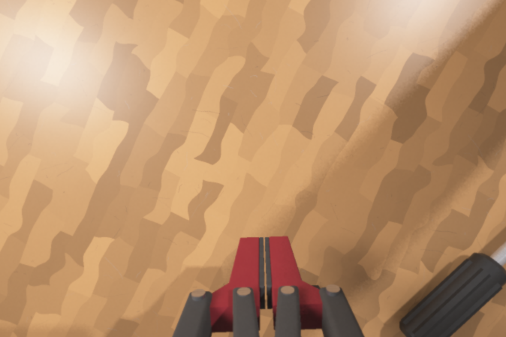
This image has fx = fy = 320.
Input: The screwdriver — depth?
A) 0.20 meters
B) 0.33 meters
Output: A
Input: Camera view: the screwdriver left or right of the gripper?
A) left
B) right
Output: B
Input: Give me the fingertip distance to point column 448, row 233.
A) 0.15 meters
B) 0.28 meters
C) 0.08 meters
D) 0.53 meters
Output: A
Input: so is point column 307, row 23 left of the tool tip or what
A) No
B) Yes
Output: A
